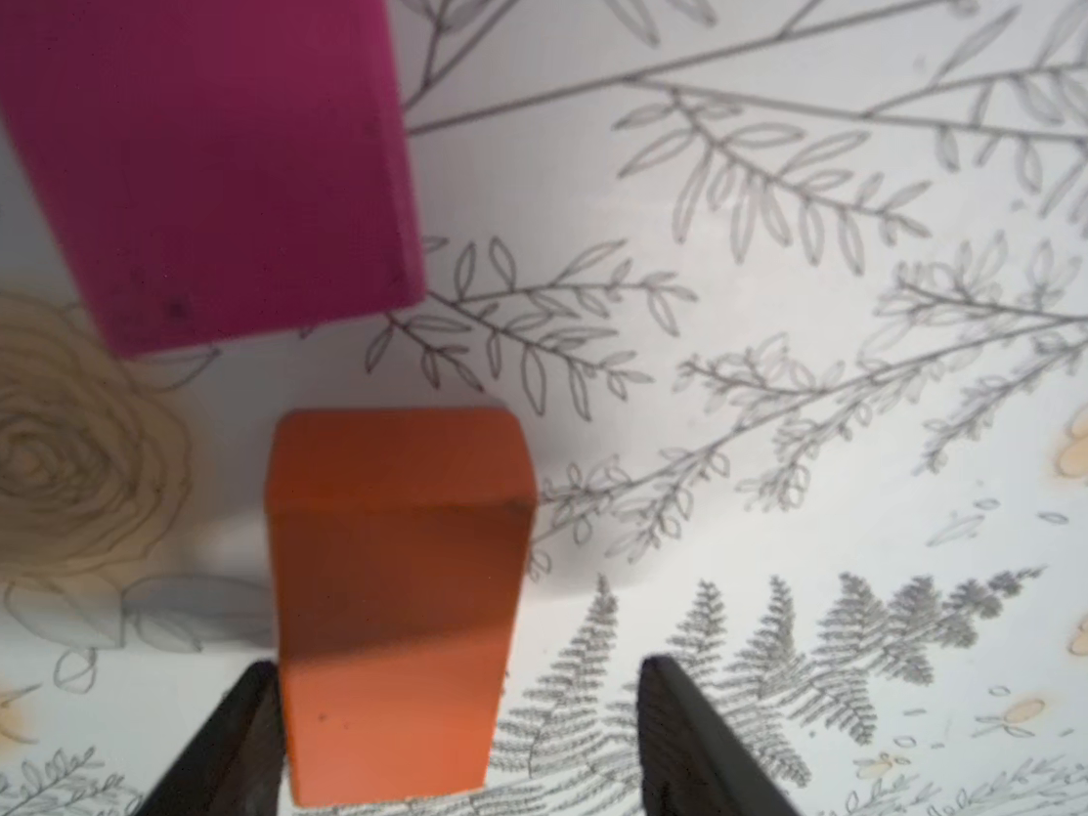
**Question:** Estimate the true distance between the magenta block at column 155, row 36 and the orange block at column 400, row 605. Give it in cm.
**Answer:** Around 6.4cm.

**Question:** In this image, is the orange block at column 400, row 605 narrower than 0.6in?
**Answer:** No

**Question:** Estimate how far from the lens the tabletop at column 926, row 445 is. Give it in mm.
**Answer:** About 97mm from the camera.

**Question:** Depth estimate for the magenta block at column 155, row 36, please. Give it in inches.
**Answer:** Looks like 1.8in.

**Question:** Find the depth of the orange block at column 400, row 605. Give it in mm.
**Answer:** That's 81mm.

